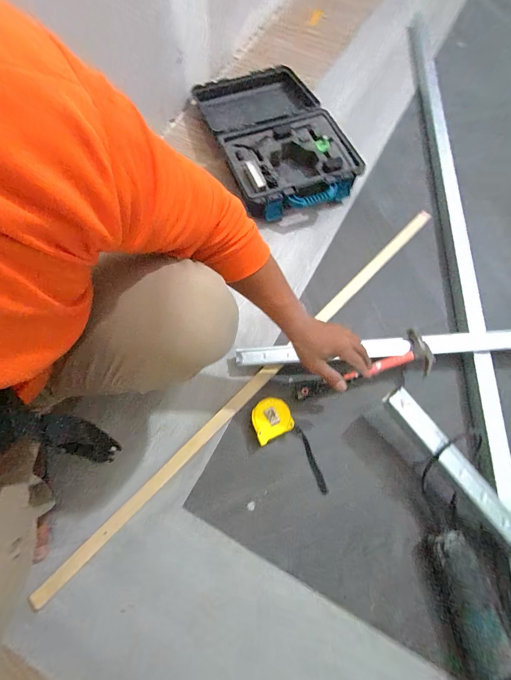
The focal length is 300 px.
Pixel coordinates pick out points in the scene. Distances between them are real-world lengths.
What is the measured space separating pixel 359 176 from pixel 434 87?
437mm

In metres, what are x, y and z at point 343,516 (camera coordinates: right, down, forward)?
(0.167, 0.337, 0.567)

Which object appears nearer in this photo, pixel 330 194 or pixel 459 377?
pixel 459 377

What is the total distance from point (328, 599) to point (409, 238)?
0.805 meters

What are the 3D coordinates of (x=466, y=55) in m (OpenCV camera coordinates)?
(0.926, -1.255, 1.308)

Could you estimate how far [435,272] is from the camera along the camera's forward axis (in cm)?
76.4

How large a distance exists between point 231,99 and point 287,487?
1.133 m

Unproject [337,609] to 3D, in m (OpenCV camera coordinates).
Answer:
(0.141, 0.463, 0.510)

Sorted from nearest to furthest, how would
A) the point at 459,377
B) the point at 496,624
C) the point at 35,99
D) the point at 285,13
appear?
1. the point at 35,99
2. the point at 496,624
3. the point at 459,377
4. the point at 285,13

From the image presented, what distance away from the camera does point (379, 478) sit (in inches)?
23.13

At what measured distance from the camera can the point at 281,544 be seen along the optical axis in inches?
21.38

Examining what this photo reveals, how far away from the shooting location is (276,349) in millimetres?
641

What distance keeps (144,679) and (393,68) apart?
5.564 feet

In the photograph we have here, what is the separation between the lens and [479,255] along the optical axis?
1.098 m

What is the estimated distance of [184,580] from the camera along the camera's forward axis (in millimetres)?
526

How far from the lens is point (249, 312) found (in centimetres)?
71.2

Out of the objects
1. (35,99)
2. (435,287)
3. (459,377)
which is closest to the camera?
(35,99)

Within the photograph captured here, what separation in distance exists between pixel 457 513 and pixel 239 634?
43.6 cm

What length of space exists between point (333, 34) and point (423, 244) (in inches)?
38.09

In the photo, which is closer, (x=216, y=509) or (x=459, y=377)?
(x=216, y=509)

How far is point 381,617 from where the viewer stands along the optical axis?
0.495 m

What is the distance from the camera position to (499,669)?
17.21 inches
